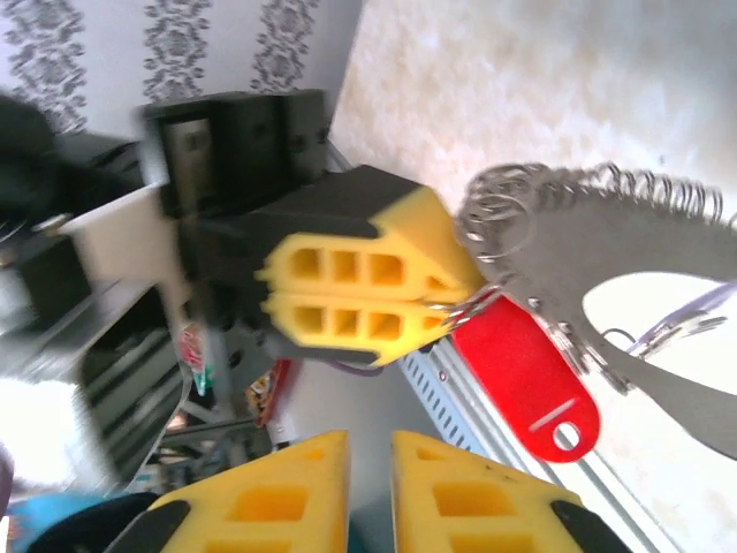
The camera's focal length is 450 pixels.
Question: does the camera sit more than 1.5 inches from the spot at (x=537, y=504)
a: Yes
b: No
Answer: a

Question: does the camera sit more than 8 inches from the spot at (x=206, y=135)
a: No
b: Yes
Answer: a

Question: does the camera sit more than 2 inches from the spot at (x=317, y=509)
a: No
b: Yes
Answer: b

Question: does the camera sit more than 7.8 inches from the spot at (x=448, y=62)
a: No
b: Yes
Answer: b

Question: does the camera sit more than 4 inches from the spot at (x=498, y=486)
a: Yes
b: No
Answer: b

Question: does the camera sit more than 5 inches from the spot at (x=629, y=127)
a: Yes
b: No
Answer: a

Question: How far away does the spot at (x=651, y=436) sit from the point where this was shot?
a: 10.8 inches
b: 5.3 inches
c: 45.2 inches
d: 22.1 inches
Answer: a

